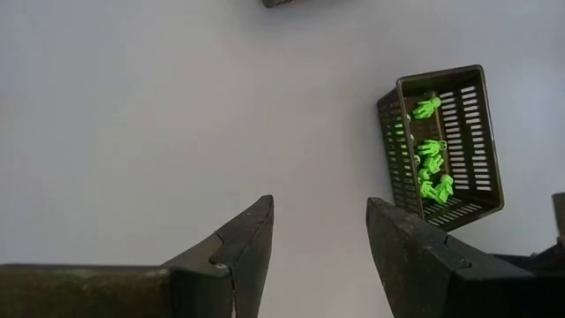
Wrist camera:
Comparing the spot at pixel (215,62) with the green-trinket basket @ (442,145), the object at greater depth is the green-trinket basket @ (442,145).
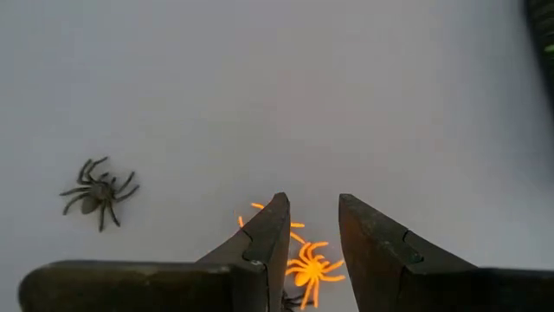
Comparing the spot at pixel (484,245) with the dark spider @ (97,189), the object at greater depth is the spot at pixel (484,245).
